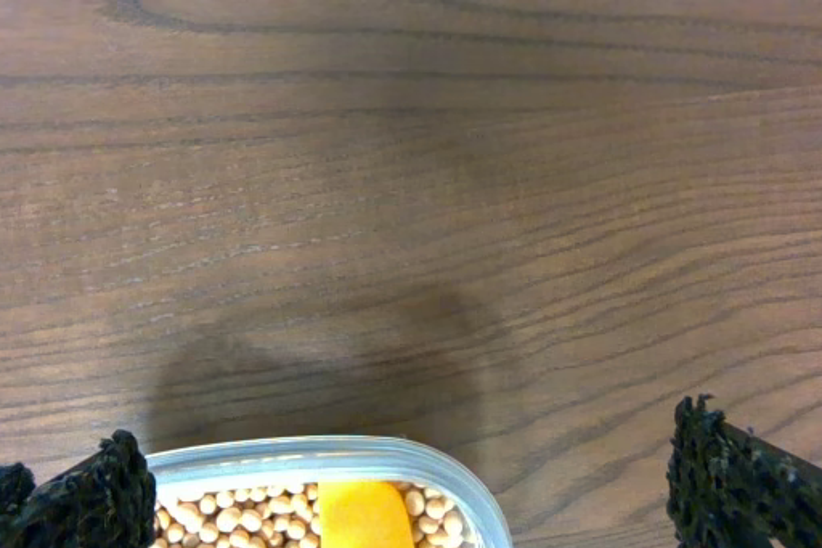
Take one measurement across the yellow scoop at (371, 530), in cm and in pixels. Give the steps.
Physical span ≈ 2.9 cm
Endpoints: (323, 530), (410, 530)
Span in the image = 410 - 323 = 87 px
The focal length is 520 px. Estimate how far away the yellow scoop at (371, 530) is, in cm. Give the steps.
Distance from the camera = focal length · physical span / span in the image = 520 · 2.9 / 87 = 17.3 cm
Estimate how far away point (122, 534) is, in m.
0.09
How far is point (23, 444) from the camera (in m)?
0.23
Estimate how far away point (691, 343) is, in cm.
24.4
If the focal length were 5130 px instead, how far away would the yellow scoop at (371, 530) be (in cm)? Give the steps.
Distance from the camera = focal length · physical span / span in the image = 5130 · 2.9 / 87 = 171.0 cm
